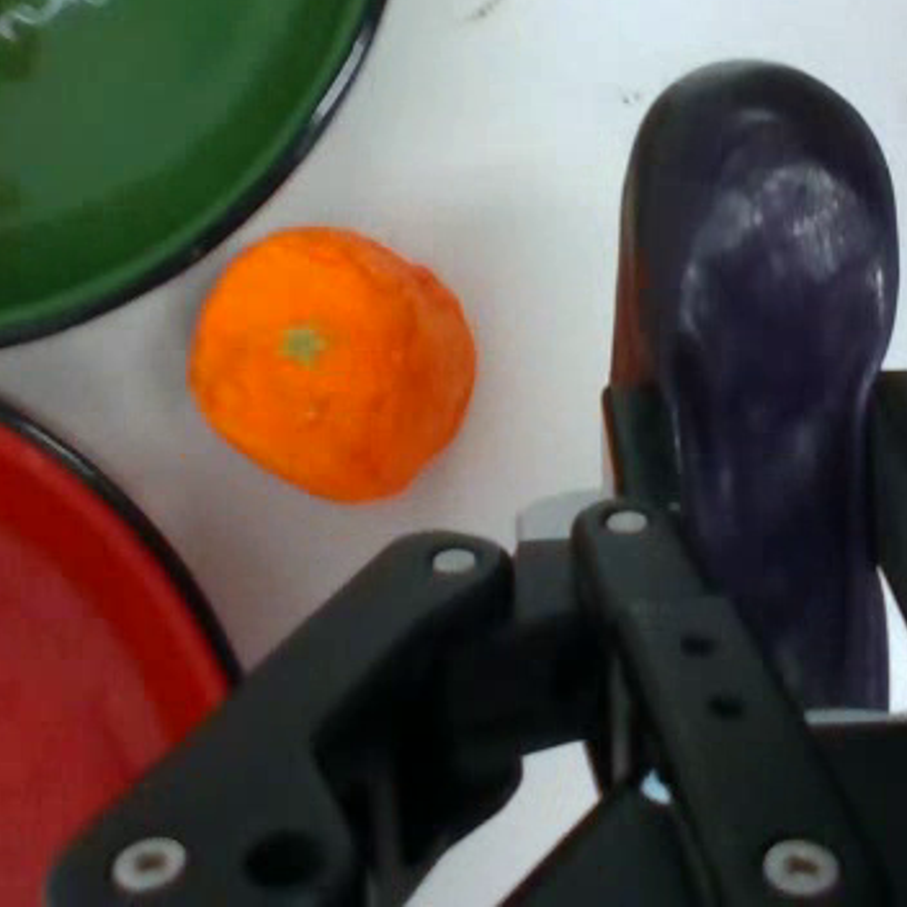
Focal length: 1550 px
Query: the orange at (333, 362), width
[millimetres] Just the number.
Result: 64
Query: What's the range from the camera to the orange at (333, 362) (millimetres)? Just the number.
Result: 317
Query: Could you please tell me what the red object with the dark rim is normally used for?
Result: It looks like a plate or dish, which is normally used for holding or serving food.
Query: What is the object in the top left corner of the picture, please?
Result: A green dish with a dark rim
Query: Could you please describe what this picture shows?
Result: A black robotic gripper is around a dark purple eggplant on a white surface, with an orange fruit and parts of a green dish and a red dish nearby.
